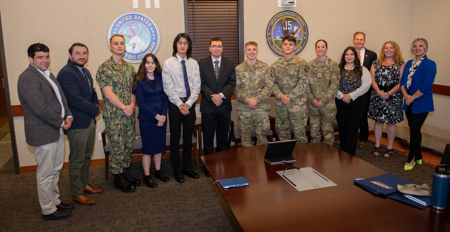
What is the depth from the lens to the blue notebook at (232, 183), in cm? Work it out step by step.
Edges: (216, 181), (248, 184)
Actual size across the view ≈ 21.0 cm
Size in pixels = √((248 - 216)² + (184 - 181)²) = 32 px
Focal length ≈ 280 px
Depth = focal length · actual size / size in pixels = 280 · 21.0 / 32 = 183.8 cm
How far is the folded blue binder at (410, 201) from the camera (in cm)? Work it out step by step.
Edges: (386, 195), (429, 203)
Actual size across the view ≈ 24.6 cm
Size in pixels = √((429 - 386)² + (203 - 195)²) = 44 px
Depth = focal length · actual size / size in pixels = 280 · 24.6 / 44 = 156.5 cm
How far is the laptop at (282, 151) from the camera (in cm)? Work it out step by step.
Edges: (264, 159), (296, 140)
Actual size across the view ≈ 30.0 cm
Size in pixels = √((296 - 264)² + (159 - 140)²) = 37 px
Depth = focal length · actual size / size in pixels = 280 · 30.0 / 37 = 227.0 cm
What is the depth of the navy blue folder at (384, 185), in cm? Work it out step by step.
Edges: (354, 181), (414, 183)
Actual size across the view ≈ 37.7 cm
Size in pixels = √((414 - 354)² + (183 - 181)²) = 60 px
Depth = focal length · actual size / size in pixels = 280 · 37.7 / 60 = 175.9 cm
